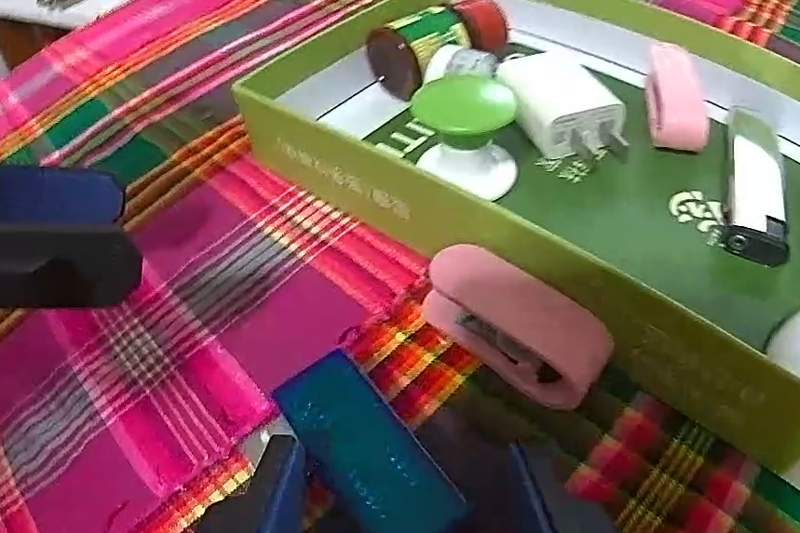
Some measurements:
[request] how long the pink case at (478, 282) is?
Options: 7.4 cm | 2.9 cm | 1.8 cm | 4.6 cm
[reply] 4.6 cm
